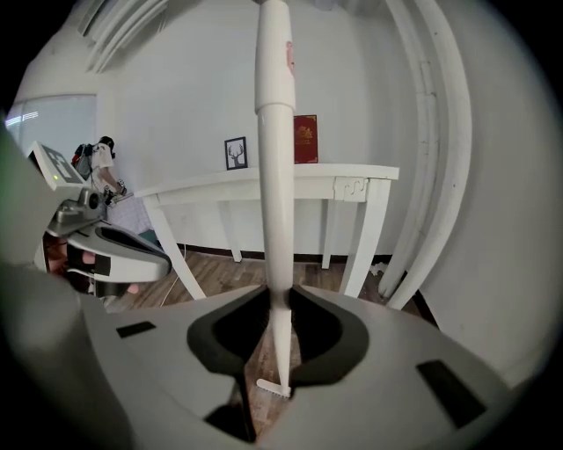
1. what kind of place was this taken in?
it's an indoor room with plain pale walls and a wood-look floor.
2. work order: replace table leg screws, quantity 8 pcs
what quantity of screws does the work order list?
8 pcs
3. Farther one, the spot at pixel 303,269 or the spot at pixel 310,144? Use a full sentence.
Of the pair the spot at pixel 303,269 and the spot at pixel 310,144, the one farther out is the spot at pixel 303,269.
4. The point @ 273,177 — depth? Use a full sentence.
Relative to the camera, the point @ 273,177 sits at a depth of 0.079 meters.
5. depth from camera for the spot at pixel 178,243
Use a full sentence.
Measured from the camera, the spot at pixel 178,243 is 1.283 meters away.
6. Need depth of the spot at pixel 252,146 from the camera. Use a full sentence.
As far as I can tell, the spot at pixel 252,146 is 0.756 meters from the camera.
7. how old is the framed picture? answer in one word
unknown
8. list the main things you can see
gripper, white pole, white table, red book, framed deer picture, person with a backpack
